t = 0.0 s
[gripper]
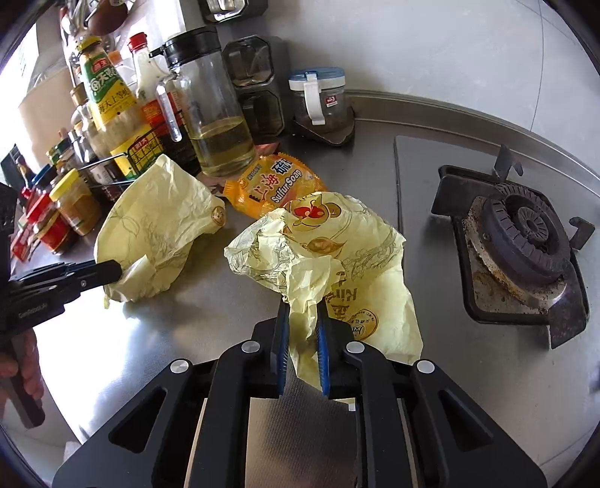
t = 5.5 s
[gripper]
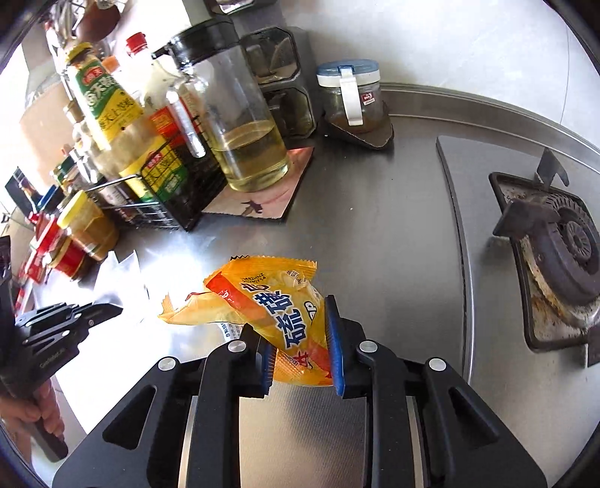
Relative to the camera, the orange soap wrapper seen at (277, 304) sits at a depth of 10.1 centimeters.
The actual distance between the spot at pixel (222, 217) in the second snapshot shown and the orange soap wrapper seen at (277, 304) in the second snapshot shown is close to 17.9 centimeters.
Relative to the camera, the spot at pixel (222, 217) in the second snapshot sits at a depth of 25.1 centimeters.
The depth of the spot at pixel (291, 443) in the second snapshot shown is 11.0 centimeters.
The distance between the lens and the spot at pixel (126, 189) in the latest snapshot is 23.8 centimeters.
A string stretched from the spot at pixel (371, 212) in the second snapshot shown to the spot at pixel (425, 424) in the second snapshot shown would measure 18.3 centimeters.
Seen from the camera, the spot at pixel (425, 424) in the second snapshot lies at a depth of 4.8 centimeters.
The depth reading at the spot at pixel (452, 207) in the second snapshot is 18.6 centimeters.
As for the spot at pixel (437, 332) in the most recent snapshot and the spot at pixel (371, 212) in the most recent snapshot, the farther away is the spot at pixel (371, 212) in the most recent snapshot.
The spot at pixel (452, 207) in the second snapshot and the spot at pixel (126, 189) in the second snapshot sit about 38.4 centimeters from each other.
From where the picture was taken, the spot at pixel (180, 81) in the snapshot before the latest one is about 17.3 centimeters away.
